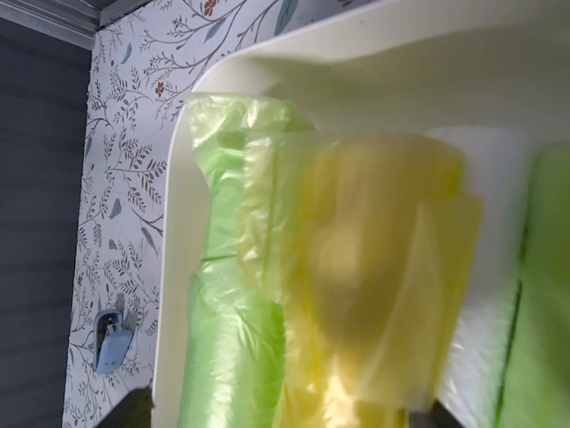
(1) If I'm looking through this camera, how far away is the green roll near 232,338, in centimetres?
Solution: 13.6 cm
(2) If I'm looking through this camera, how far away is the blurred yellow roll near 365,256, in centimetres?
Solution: 9.5 cm
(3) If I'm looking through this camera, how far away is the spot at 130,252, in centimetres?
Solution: 37.4 cm
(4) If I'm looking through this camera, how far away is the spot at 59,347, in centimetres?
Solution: 53.8 cm
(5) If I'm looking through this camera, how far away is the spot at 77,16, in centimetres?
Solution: 48.4 cm
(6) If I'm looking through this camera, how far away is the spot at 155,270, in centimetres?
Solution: 34.0 cm
